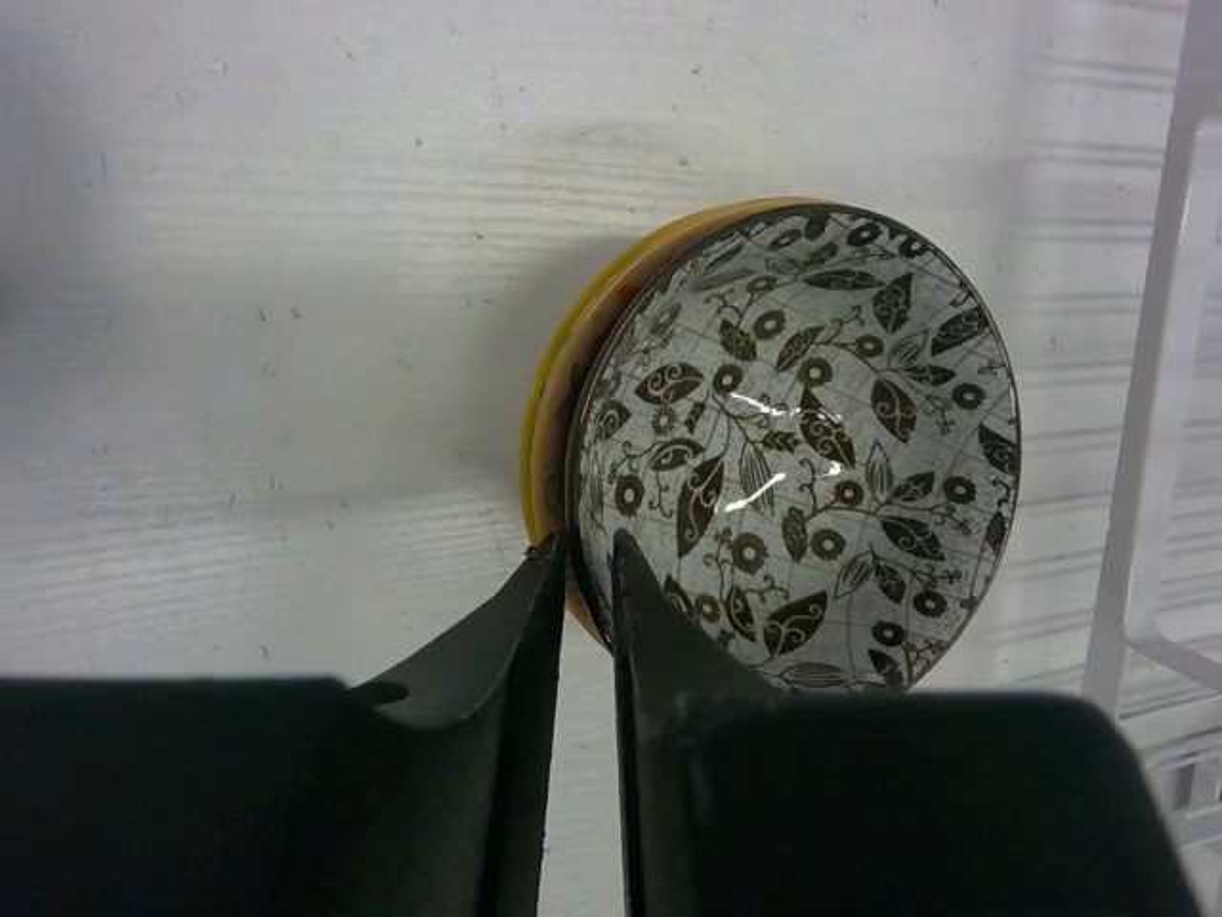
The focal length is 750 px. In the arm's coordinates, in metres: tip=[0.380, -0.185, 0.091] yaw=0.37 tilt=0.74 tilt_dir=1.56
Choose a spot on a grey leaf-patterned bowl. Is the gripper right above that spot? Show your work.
Grey leaf-patterned bowl: pixel (795, 428)
Going straight down, the gripper lands at: (572, 576)
Error right in the image ~ 0.075 m
Error up in the image ~ 0.024 m
Image right, in the arm's axes = (cos(yaw), sin(yaw)) = (cos(0.37), sin(0.37)) = (0.932, 0.362)
Image up, in the arm's axes = (-sin(yaw), cos(yaw)) = (-0.362, 0.932)
Move = error right * image right + error up * image up = 0.075 * (0.932, 0.362) + 0.024 * (-0.362, 0.932) = (0.061, 0.050) m
Target = tip + move = (0.380, -0.185) + (0.061, 0.050) = (0.441, -0.135) m
Distance to move = sqrt(0.061**2 + 0.050**2) = 0.079 m
Lined up (within 0.02 m)? 0.079 >= 0.02, so no
